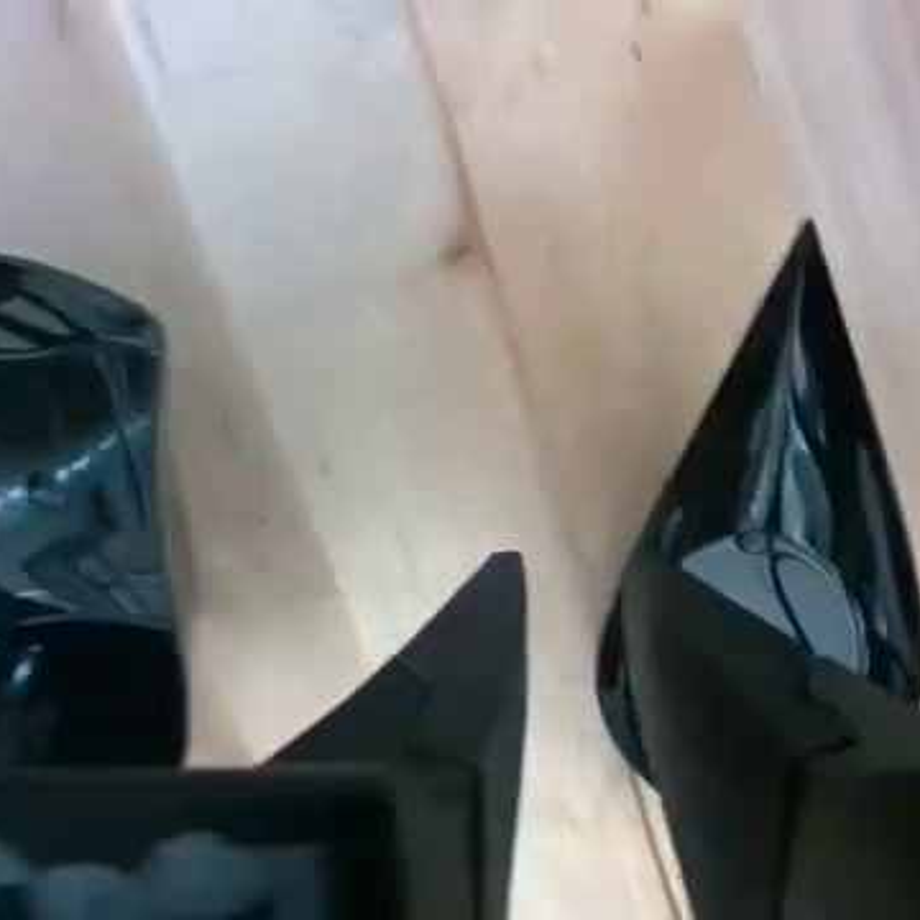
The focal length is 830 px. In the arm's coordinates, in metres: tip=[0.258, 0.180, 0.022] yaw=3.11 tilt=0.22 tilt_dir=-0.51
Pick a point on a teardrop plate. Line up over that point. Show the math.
Teardrop plate: at (788, 512)
Where the gripper would land: (614, 519)
Error right in the image ≈ 0.027 m
Error up in the image ≈ 0.005 m
Image right, in the arm's axes = (cos(yaw), sin(yaw)) = (cos(3.11), sin(3.11)) = (-1.000, 0.032)
Image up, in the arm's axes = (-sin(yaw), cos(yaw)) = (-0.032, -1.000)
Move = error right × image right + error up × image up = 0.027 × (-1.000, 0.032) + 0.005 × (-0.032, -1.000) = (-0.027, -0.004) m
Target = tip + move = (0.258, 0.180) + (-0.027, -0.004) = (0.231, 0.176) m
Distance to move = √((-0.027)² + (-0.004)²) = 0.027 m
Lined up to begin with (within 0.02 m)? 0.027 ≥ 0.02, so no
